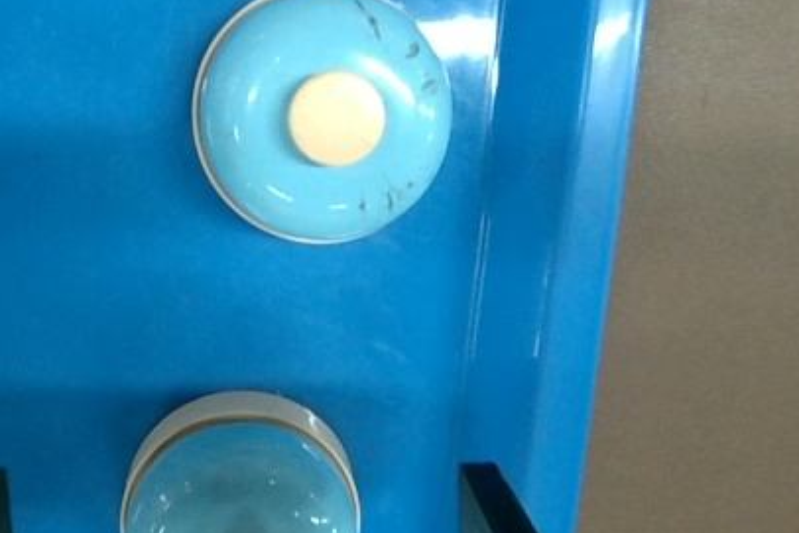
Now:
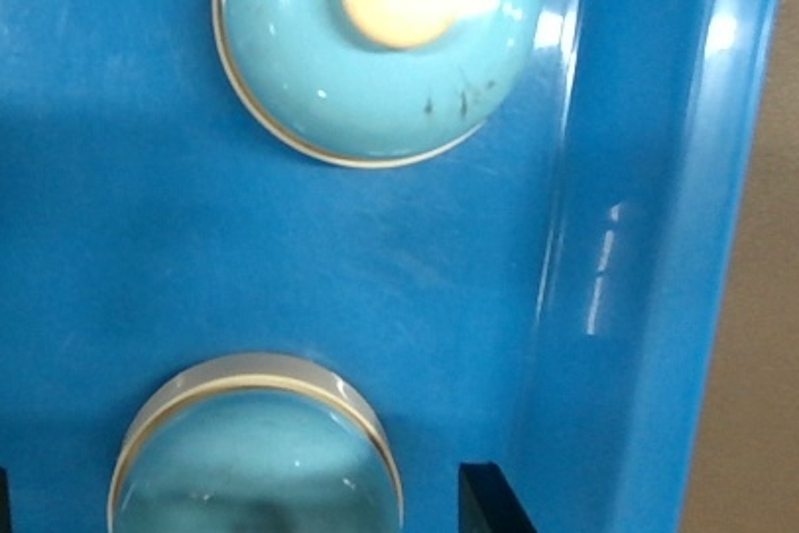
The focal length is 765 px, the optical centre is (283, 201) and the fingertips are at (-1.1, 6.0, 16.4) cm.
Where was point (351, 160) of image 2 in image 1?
[306, 238]
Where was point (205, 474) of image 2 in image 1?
[198, 492]
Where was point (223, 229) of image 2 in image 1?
[207, 290]
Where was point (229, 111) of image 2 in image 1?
[210, 196]
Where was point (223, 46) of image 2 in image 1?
[202, 151]
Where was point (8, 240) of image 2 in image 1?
[30, 305]
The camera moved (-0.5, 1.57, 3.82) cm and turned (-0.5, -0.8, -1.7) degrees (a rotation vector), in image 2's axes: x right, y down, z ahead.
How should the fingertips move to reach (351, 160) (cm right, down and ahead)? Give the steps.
Match in image 1: (306, 238)
Lens distortion: small
Without the rotation = (306, 238) rotated by (0.5, 0.8, 1.7) degrees = (316, 232)
Parallax in y = 232 − 160 = 72 px
Pixels from centre = 232 − 201 = 31 px
Depth = (focal length × move down − pixels from centre × move ahead) ÷ parallax = (765 × 1.57 − 31 × 3.82) ÷ 72 = (1201.05 − 118.42) ÷ 72 = 1082.63 ÷ 72 = 15.0 cm
Right of the camera = (x − centre x) × depth ÷ focal length = (351 − 283) × 15.0 ÷ 765 = 1.3 cm
Down from the camera = (y − centre y) × depth ÷ focal length = (160 − 201) × 15.0 ÷ 765 = -0.8 cm
Offset = (right, down, depth) − fingertips = (1.3, -0.8, 15.0) − (-1.1, 6.0, 16.4) = (2.4, -6.8, -1.4) cm
Would closing now pinch that exact spot? no
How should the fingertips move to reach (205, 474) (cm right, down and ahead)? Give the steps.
Match in image 1: (198, 492)
Lens distortion: small
Without the rotation = (198, 492) rotated by (0.5, 0.8, 1.7) degrees = (201, 481)
Parallax in y = 481 − 474 = 7 px, too small to triangulate
Depth ≈ 14.2 cm
Right of the camera = (x − centre x) × depth ÷ focal length = (205 − 283) × 14.2 ÷ 765 = -1.4 cm
Down from the camera = (y − centre y) × depth ÷ focal length = (474 − 201) × 14.2 ÷ 765 = 5.1 cm
Offset = (right, down, depth) − fingertips = (-1.4, 5.1, 14.2) − (-1.1, 6.0, 16.4) = (-0.3, -0.9, -2.2) cm
Would closing now pinch that exact spot? maybe
